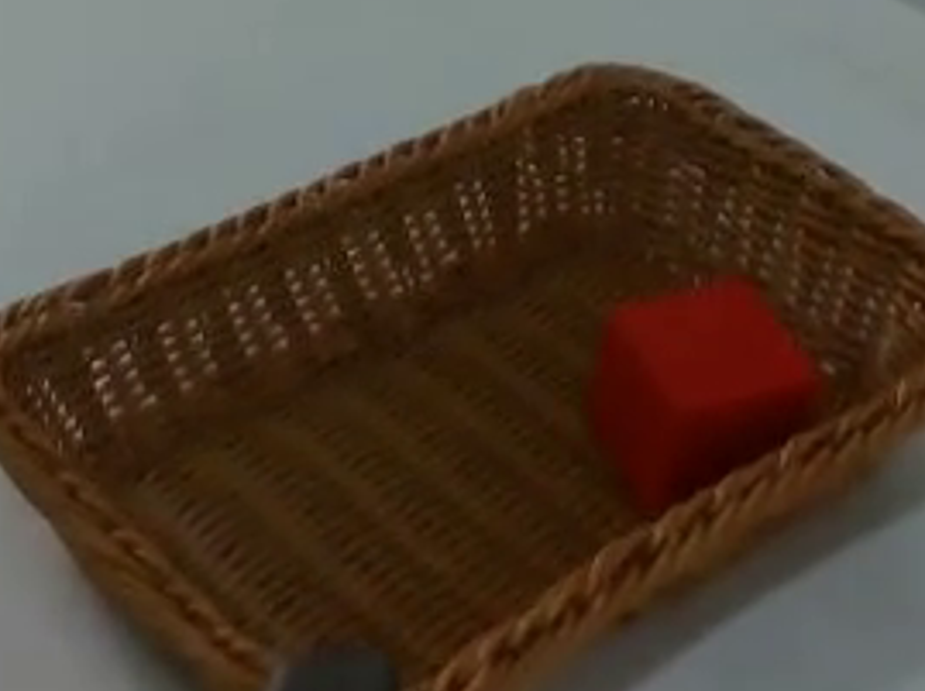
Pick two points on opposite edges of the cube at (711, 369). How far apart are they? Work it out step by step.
Real size ≈ 6.9 cm
Edge pixels: (595, 436), (789, 325)
Size in pixels = √((789 - 595)² + (436 - 325)²) = 224 px
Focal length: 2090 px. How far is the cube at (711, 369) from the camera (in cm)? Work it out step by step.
Distance = focal length × real size / size in pixels = 2090 × 6.9 / 224 = 64.4 cm
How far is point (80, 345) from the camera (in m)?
0.635
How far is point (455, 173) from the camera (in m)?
0.717
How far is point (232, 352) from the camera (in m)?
0.672
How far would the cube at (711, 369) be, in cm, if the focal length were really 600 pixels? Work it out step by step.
Distance = focal length × real size / size in pixels = 600 × 6.9 / 224 = 18.5 cm
